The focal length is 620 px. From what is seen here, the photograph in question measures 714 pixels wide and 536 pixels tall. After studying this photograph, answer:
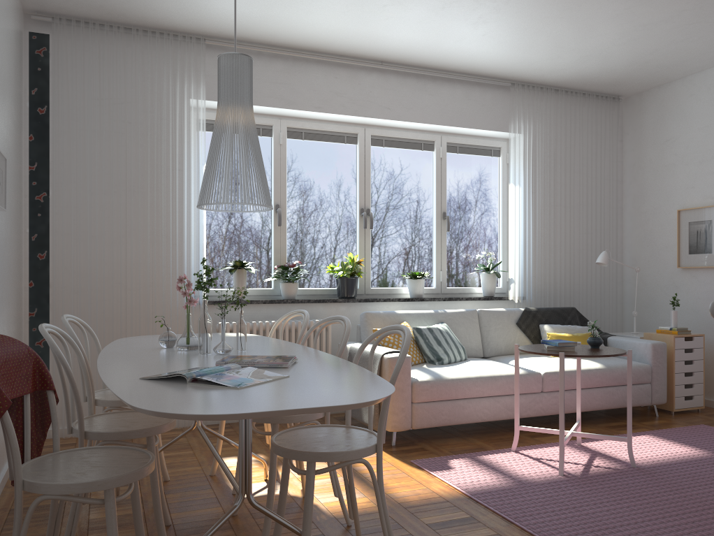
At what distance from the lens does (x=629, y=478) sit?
11.0ft

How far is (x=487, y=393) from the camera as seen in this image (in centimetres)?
426

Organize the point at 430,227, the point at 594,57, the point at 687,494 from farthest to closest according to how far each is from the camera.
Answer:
the point at 430,227 → the point at 594,57 → the point at 687,494

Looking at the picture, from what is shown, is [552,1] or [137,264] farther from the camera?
[137,264]

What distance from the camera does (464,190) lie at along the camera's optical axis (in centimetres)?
584

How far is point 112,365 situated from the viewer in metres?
2.31

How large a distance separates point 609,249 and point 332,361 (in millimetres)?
4472

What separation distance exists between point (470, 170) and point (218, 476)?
146 inches

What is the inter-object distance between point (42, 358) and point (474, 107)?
13.3 ft

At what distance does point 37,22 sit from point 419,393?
3.62m

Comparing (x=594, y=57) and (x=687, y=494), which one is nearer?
(x=687, y=494)

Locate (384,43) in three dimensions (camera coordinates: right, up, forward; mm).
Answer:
(212, 1724, 4797)

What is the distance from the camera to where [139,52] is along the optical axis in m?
4.44

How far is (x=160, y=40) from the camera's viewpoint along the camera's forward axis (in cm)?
451

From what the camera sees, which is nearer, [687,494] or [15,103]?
[687,494]

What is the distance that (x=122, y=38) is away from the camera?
440 cm

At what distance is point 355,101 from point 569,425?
3066 millimetres

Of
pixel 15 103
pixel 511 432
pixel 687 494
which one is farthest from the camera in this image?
pixel 511 432

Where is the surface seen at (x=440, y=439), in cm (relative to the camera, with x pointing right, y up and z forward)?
(57, -117, 420)

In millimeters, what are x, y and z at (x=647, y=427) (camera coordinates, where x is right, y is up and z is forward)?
(2154, -1179, 4565)

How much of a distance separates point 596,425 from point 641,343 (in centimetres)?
81

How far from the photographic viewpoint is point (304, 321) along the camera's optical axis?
11.1 ft

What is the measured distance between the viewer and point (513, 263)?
5655 millimetres
